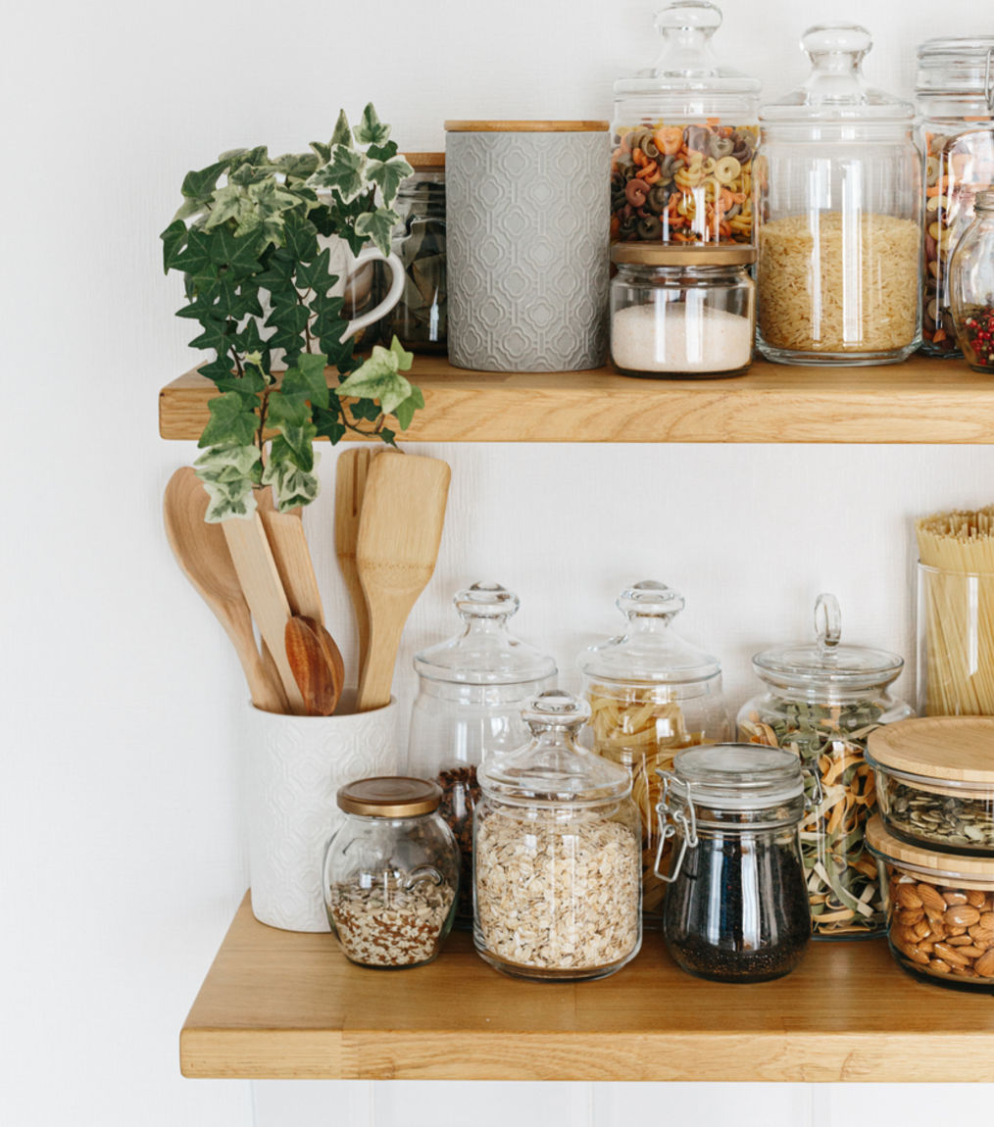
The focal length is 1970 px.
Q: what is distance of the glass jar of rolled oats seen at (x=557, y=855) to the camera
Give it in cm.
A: 119.4
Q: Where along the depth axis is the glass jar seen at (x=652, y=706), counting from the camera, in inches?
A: 50.5
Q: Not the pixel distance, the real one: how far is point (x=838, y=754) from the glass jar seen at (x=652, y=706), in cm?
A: 12.3
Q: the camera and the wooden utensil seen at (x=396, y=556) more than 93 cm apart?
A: Yes.
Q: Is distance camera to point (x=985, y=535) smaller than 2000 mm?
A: Yes.
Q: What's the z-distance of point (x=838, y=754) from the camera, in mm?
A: 1267
